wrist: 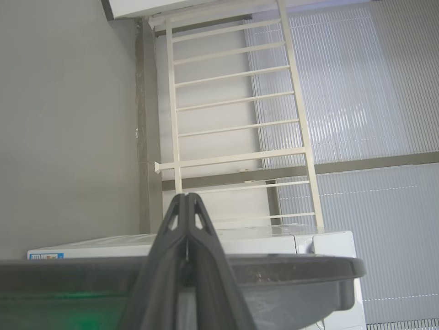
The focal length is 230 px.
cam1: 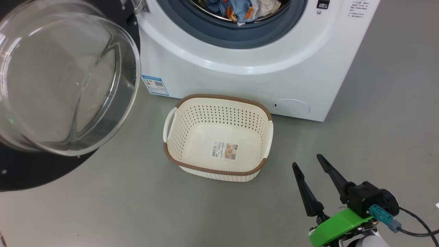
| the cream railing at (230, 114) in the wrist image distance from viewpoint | 4.6 feet |
